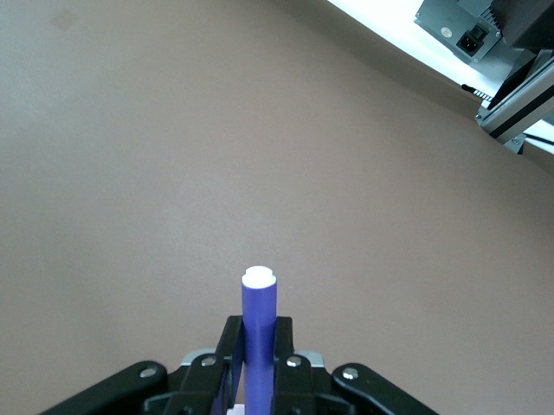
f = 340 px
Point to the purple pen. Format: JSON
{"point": [258, 315]}
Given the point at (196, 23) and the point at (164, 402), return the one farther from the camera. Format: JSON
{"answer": "point at (196, 23)"}
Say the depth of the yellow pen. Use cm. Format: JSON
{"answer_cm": null}
